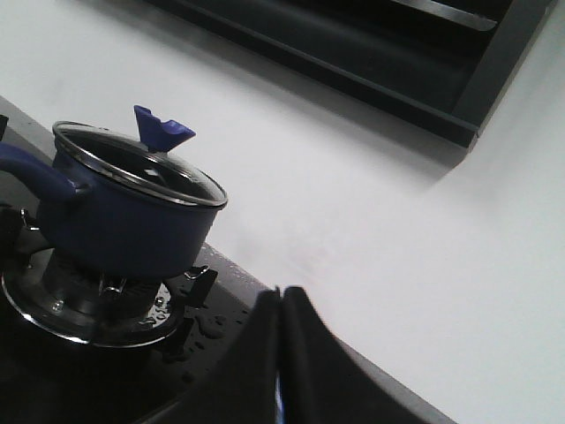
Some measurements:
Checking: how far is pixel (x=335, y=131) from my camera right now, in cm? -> Roughly 63.6 cm.
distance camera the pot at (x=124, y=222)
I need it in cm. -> The camera is 36.9 cm from the pot at (x=124, y=222).
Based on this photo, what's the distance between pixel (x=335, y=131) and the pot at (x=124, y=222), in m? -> Looks like 0.360 m.
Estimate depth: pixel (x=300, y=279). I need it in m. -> Around 0.659 m.
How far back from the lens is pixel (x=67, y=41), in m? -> Estimated at 0.892 m.
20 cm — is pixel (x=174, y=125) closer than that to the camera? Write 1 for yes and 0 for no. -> 0
